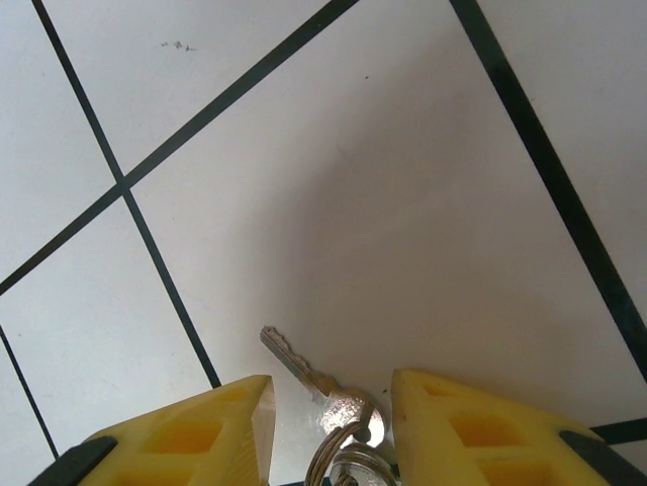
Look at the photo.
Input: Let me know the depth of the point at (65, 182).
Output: Roughly 12.9 cm.
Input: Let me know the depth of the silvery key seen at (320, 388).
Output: Roughly 10.0 cm.
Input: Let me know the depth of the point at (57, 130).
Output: Roughly 12.6 cm.
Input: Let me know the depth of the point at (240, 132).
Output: Roughly 9.8 cm.
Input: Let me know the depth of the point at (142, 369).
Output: Roughly 12.9 cm.
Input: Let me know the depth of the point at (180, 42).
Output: Roughly 10.0 cm.
